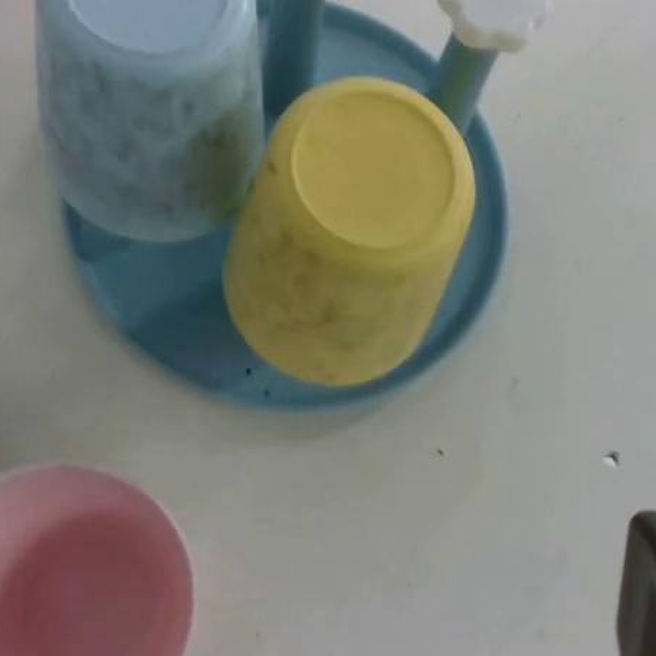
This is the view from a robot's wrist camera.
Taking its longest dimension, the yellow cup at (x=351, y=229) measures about 4.1 inches.
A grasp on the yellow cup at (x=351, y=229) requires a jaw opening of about 2.6 inches.
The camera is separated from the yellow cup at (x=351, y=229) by 9.5 inches.
